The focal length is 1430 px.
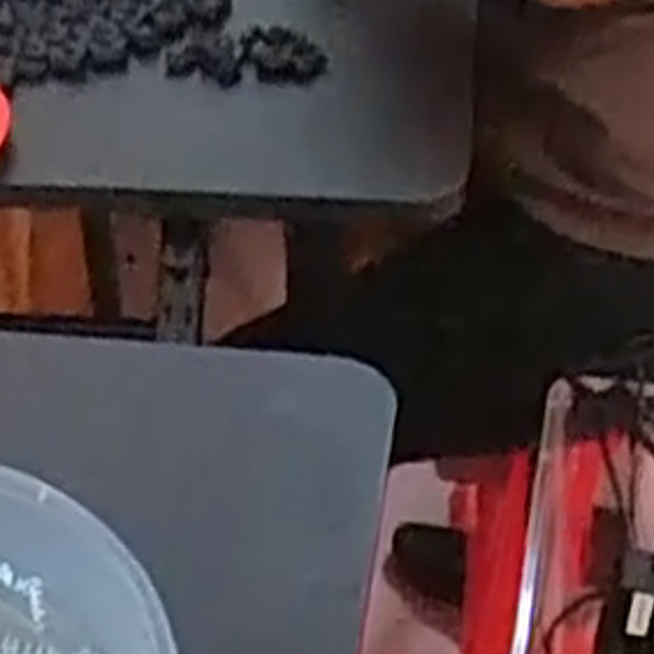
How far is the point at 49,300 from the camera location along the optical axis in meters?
0.877

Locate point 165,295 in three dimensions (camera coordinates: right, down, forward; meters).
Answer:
(-0.097, -0.019, 0.858)

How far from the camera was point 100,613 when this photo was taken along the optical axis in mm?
466

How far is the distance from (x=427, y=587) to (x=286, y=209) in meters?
0.903

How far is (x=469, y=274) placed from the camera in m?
0.968

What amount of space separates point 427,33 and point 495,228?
13.5cm

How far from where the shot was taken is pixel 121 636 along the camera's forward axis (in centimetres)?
45.3

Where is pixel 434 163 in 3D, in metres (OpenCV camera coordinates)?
(0.067, -0.102, 0.914)

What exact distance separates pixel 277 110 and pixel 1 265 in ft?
0.622

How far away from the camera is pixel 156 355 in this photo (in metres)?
0.611

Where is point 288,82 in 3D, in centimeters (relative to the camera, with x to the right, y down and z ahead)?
(-2.3, -14.1, 83.7)

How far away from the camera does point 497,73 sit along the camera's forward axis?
2.920 ft

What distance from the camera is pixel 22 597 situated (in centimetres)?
48.8

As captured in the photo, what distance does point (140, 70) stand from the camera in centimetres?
82.7

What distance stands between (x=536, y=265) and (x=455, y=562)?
25.83 inches

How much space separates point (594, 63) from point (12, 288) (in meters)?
0.381

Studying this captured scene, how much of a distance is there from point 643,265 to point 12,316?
16.28 inches

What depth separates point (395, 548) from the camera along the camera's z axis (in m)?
1.553
